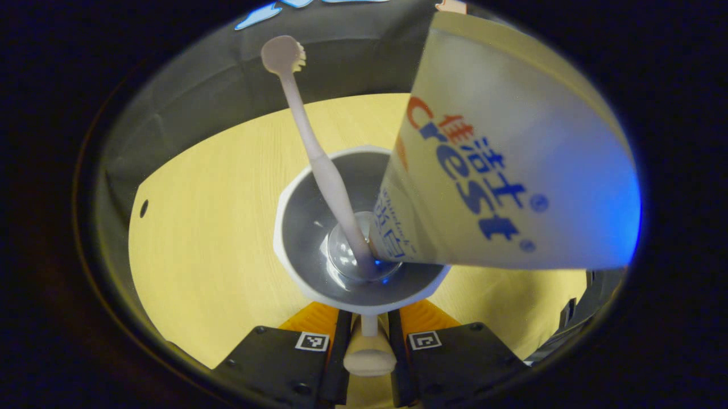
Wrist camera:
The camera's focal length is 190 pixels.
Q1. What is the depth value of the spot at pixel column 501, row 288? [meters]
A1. Around 0.176 meters.

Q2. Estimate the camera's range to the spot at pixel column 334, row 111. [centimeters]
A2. Roughly 33.9 centimeters.

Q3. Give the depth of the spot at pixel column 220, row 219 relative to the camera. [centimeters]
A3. I'd say 21.5 centimeters.

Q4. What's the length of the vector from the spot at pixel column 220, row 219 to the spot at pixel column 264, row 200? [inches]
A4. Around 3.3 inches.

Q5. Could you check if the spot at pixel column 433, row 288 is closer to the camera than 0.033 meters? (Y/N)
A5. N.

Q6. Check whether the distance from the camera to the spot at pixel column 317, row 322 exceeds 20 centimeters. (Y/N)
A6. N.

